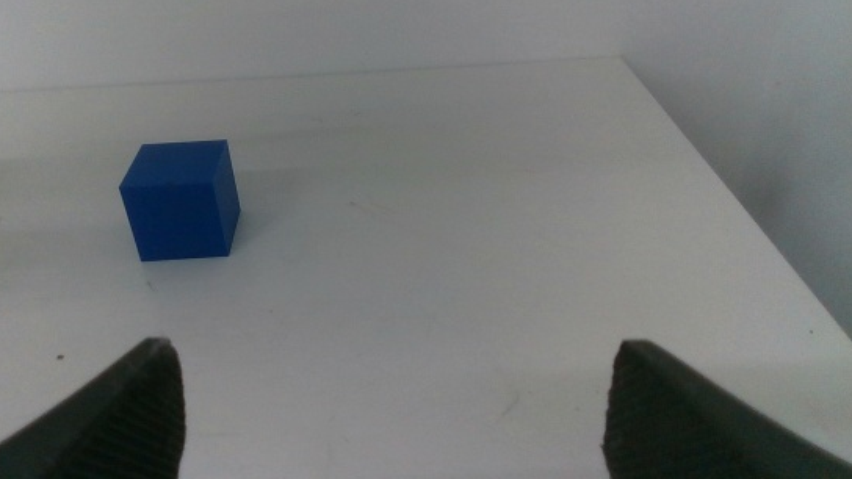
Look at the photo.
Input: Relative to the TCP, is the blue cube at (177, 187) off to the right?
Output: No.
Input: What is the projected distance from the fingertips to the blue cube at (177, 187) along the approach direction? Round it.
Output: Roughly 0.26 metres.
